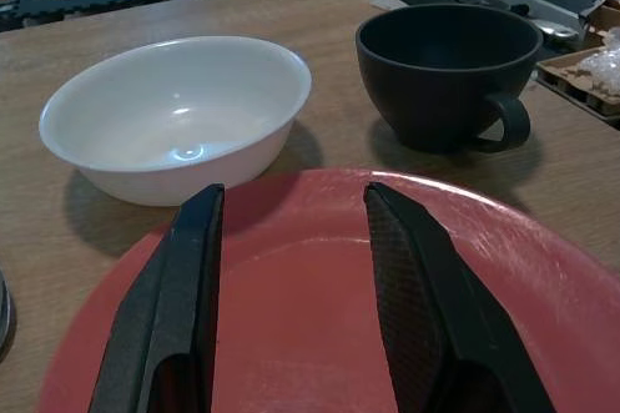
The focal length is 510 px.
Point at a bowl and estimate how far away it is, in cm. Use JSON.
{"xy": [169, 119], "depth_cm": 33.2}
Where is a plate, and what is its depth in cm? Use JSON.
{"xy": [302, 374], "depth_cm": 18.5}
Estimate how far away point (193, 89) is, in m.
0.34
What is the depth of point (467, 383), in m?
0.07
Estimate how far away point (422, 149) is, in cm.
29.1
